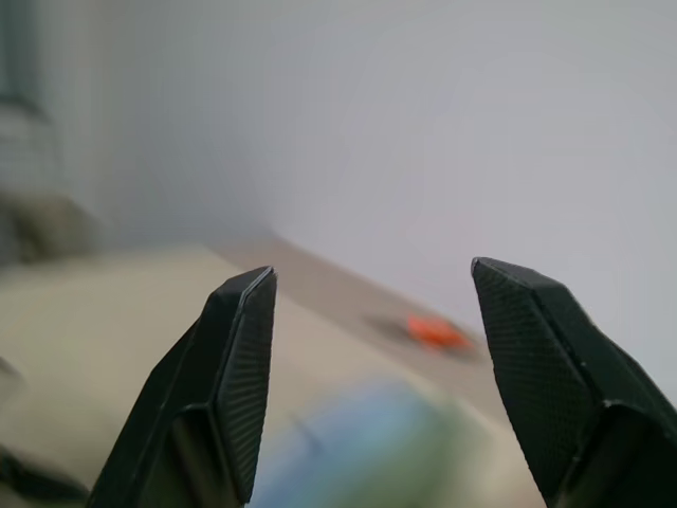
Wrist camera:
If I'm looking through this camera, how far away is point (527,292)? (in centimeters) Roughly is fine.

around 7 centimeters

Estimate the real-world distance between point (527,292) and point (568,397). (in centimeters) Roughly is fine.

around 2 centimeters

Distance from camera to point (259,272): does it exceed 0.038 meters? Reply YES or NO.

YES

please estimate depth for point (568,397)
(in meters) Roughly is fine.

around 0.06 meters

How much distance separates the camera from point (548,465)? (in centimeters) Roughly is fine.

around 7 centimeters

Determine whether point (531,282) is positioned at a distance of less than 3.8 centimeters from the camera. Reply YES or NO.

NO

